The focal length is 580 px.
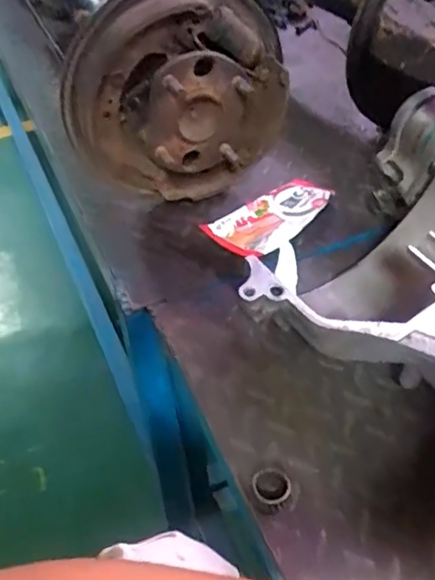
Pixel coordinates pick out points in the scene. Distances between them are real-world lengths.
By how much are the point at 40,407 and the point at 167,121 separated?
91.7 cm

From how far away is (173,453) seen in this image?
1.022 m

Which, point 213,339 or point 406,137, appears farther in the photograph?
point 406,137

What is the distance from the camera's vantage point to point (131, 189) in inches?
29.95

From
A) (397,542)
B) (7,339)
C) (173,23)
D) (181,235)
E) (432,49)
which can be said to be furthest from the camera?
(7,339)

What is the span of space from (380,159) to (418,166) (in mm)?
74

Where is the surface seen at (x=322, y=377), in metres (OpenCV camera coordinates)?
(0.098, 0.082, 0.544)

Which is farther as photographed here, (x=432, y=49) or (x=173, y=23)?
(x=173, y=23)

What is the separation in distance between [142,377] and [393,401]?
578 mm

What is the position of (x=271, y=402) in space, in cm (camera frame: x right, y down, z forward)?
(5.0, 10.5, 54.2)

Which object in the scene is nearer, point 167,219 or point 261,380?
point 261,380

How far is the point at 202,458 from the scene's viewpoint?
3.169 ft

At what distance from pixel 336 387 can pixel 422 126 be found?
307 mm

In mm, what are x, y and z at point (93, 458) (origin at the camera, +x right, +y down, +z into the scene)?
(-273, 372, 1289)

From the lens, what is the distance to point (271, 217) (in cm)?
71.1

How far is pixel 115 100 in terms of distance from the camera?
25.45 inches

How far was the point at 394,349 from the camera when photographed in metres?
0.441

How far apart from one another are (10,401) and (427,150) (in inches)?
45.29

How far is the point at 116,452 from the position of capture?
50.16 inches

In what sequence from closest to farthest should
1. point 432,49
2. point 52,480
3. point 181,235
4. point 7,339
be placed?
point 432,49
point 181,235
point 52,480
point 7,339

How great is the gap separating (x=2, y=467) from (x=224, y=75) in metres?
1.011

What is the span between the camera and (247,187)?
2.643ft

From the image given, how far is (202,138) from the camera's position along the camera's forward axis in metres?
0.677
